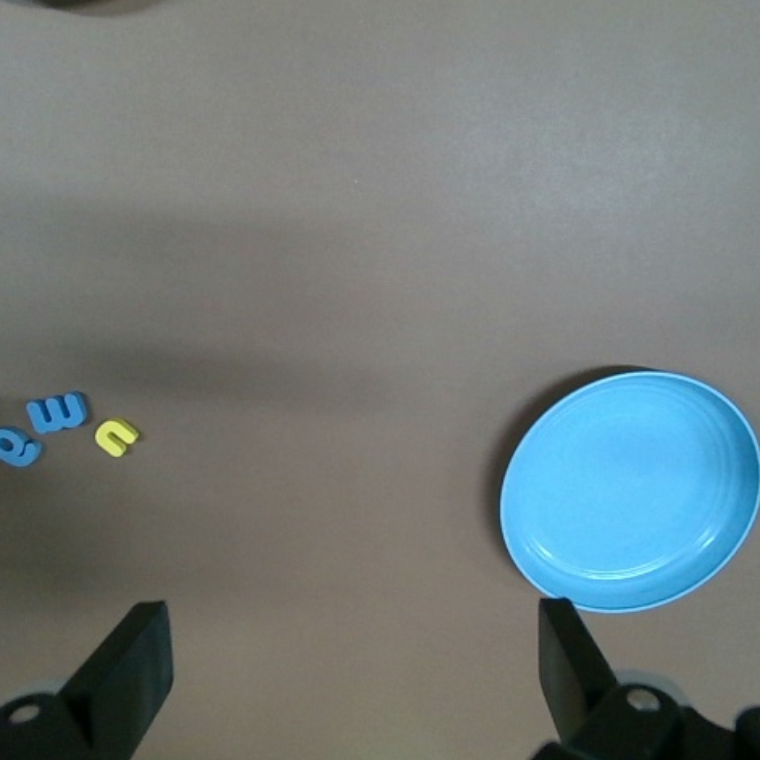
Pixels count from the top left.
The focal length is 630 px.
Input: The blue plate near (631, 491): how wide, in cm?
Output: 19.7cm
Input: Measure the blue plate near (631, 491) to the blue letter near (8, 444), straight line. Report lengths in cm.
Output: 46.3cm
Input: Need depth of the blue plate near (631, 491) from the camera. Report lengths in cm.
Output: 47.7cm
